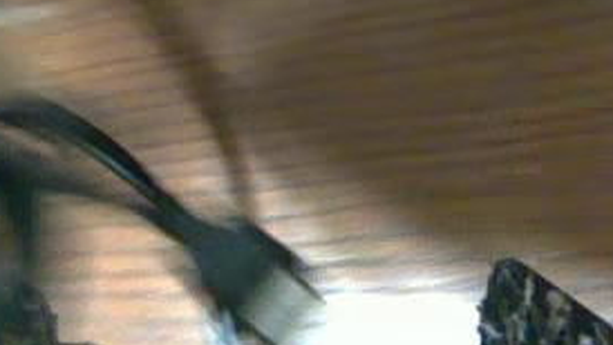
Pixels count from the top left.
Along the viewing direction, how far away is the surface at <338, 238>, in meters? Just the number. 0.141
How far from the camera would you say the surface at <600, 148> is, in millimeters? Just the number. 124
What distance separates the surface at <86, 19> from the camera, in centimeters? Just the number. 15.3
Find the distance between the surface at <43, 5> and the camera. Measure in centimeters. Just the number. 15.7
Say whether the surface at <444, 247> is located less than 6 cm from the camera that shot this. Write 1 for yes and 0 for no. 0
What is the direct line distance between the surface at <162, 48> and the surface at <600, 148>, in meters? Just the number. 0.085
